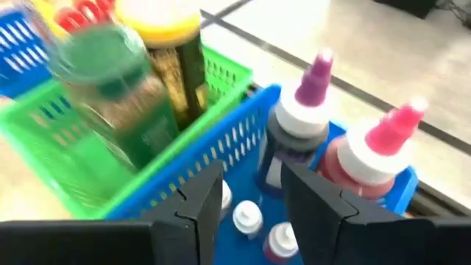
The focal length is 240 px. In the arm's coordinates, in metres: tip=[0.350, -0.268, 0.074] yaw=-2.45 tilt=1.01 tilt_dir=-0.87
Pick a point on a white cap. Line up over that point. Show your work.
White cap: at (247, 218)
Where the gripper would land: (252, 206)
Offset right in the picture ≈ -0.004 m
Offset up in the picture ≈ -0.006 m
Picture right, in the arm's axes = (cos(yaw), sin(yaw)) = (cos(-2.45), sin(-2.45)) = (-0.770, -0.638)
Picture up, in the arm's axes = (-sin(yaw), cos(yaw)) = (0.638, -0.770)
Move = offset right × picture right + offset up × picture up = -0.004 × (-0.770, -0.638) + (-0.006) × (0.638, -0.770) = (-0.001, 0.007) m
New position = tip + move = (0.350, -0.268) + (-0.001, 0.007) = (0.349, -0.261) m
Distance to move = √((-0.001)² + 0.007²) = 0.007 m
Lined up already (within 0.02 m)? 0.007 < 0.02, so yes
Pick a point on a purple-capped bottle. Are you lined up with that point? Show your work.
Purple-capped bottle: at (296, 133)
Where the gripper would land: (252, 206)
Offset right in the picture ≈ 0.021 m
Offset up in the picture ≈ 0.022 m
Picture right, in the arm's axes = (cos(yaw), sin(yaw)) = (cos(-2.45), sin(-2.45)) = (-0.770, -0.638)
Picture up, in the arm's axes = (-sin(yaw), cos(yaw)) = (0.638, -0.770)
Move = offset right × picture right + offset up × picture up = 0.021 × (-0.770, -0.638) + 0.022 × (0.638, -0.770) = (-0.002, -0.030) m
New position = tip + move = (0.350, -0.268) + (-0.002, -0.030) = (0.348, -0.298) m
Distance to move = √((-0.002)² + (-0.030)²) = 0.030 m
Lined up (within 0.02 m)? 0.030 ≥ 0.02, so no
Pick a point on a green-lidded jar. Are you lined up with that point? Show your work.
Green-lidded jar: at (98, 62)
Where the gripper would land: (252, 206)
Offset right in the picture ≈ -0.073 m
Offset up in the picture ≈ 0.041 m
Picture right, in the arm's axes = (cos(yaw), sin(yaw)) = (cos(-2.45), sin(-2.45)) = (-0.770, -0.638)
Picture up, in the arm's axes = (-sin(yaw), cos(yaw)) = (0.638, -0.770)
Move = offset right × picture right + offset up × picture up = -0.073 × (-0.770, -0.638) + 0.041 × (0.638, -0.770) = (0.082, 0.015) m
New position = tip + move = (0.350, -0.268) + (0.082, 0.015) = (0.432, -0.253) m
Distance to move = √(0.082² + 0.015²) = 0.083 m
Lined up (within 0.02 m)? 0.083 ≥ 0.02, so no
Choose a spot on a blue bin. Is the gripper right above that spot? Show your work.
Blue bin: at (229, 143)
Where the gripper would land: (252, 206)
Offset right in the picture ≈ -0.014 m
Offset up in the picture ≈ 0.048 m
Picture right, in the arm's axes = (cos(yaw), sin(yaw)) = (cos(-2.45), sin(-2.45)) = (-0.770, -0.638)
Picture up, in the arm's axes = (-sin(yaw), cos(yaw)) = (0.638, -0.770)
Move = offset right × picture right + offset up × picture up = -0.014 × (-0.770, -0.638) + 0.048 × (0.638, -0.770) = (0.041, -0.028) m
New position = tip + move = (0.350, -0.268) + (0.041, -0.028) = (0.391, -0.296) m
Distance to move = √(0.041² + (-0.028)²) = 0.050 m
Lined up (within 0.02 m)? 0.050 ≥ 0.02, so no
